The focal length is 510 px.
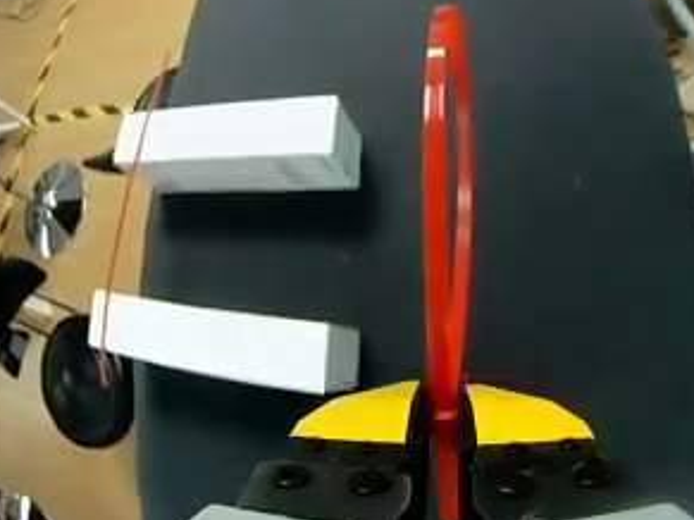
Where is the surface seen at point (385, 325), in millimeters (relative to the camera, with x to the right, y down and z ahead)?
(39, 71, 539)

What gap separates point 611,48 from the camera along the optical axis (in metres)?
0.531

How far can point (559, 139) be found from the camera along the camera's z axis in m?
0.528

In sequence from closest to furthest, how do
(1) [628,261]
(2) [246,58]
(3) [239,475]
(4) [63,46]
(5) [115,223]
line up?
(1) [628,261] → (3) [239,475] → (2) [246,58] → (5) [115,223] → (4) [63,46]

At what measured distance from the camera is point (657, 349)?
1.493 ft

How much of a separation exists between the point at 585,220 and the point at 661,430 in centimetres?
25.0

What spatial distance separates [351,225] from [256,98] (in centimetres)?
22.7

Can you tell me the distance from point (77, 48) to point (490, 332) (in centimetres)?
223.2

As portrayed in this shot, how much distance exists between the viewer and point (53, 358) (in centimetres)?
109.5

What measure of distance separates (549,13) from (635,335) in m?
0.423

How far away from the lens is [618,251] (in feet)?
1.595

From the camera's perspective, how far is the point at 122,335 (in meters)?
0.493

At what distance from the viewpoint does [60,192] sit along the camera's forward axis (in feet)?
5.714

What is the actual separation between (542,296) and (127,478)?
149.6cm

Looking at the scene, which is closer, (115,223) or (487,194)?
(487,194)

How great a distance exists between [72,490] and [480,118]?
1.826 meters

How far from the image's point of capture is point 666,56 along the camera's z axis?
509 millimetres

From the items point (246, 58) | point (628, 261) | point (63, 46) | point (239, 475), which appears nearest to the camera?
point (628, 261)

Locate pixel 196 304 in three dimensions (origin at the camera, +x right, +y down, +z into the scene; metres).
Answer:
(-0.185, 0.058, 0.604)

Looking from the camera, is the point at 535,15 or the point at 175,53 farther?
the point at 175,53

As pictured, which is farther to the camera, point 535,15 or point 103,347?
point 535,15

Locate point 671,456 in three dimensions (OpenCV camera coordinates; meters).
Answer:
(0.324, 0.227, 0.428)

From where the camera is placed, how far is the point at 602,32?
538mm
